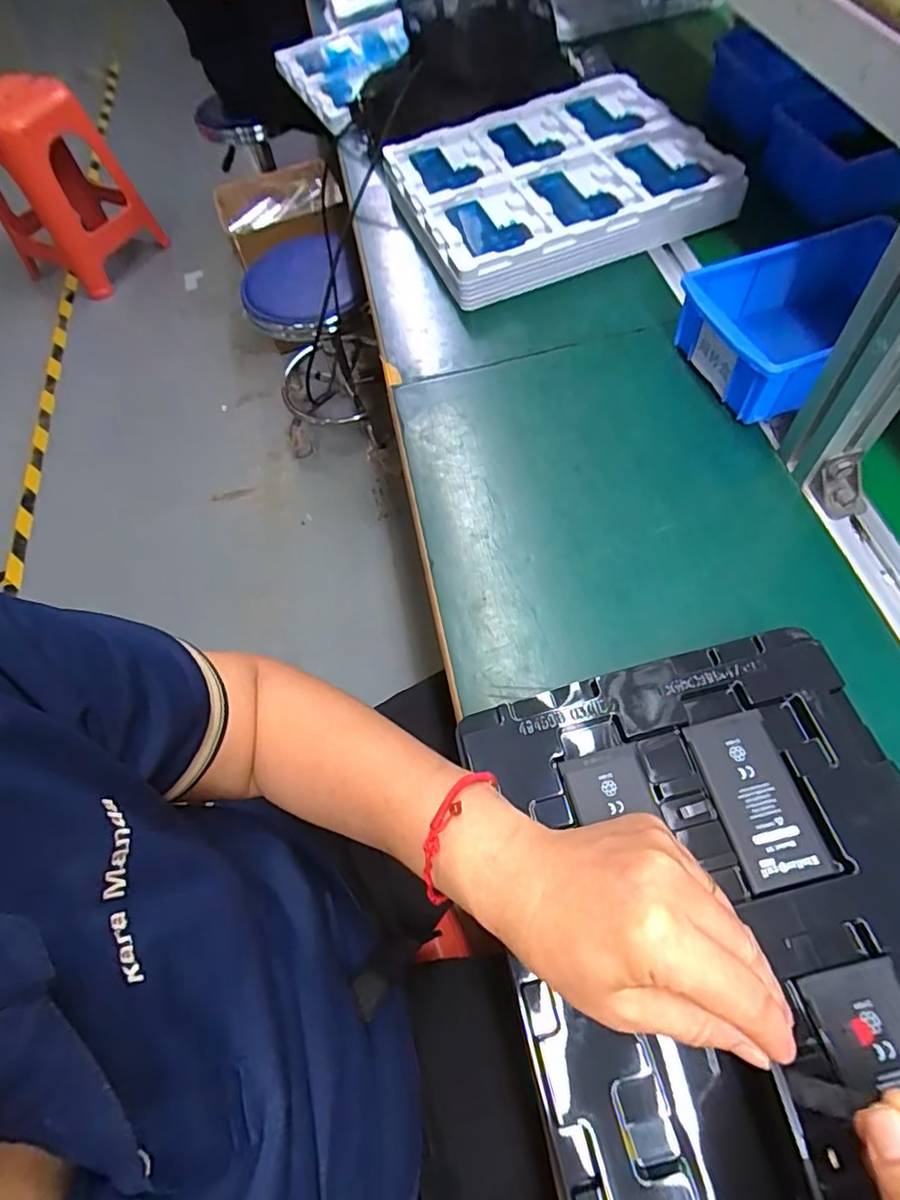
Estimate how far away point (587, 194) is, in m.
0.623
